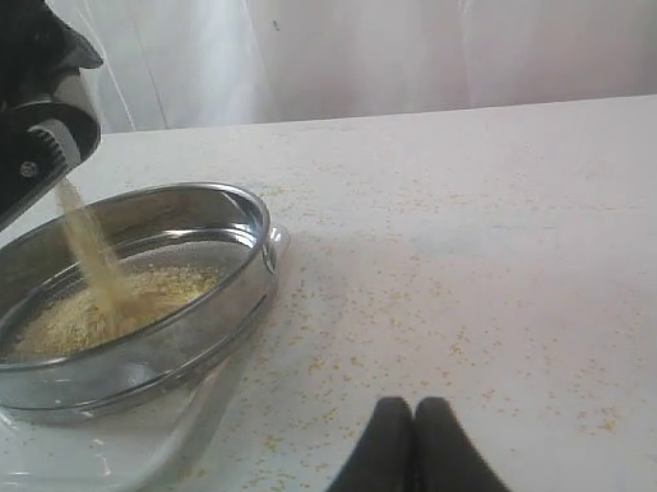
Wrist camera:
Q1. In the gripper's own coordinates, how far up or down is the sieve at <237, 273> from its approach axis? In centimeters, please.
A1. down by 5.2

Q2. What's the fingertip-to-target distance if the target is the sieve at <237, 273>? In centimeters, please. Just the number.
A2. 27.1

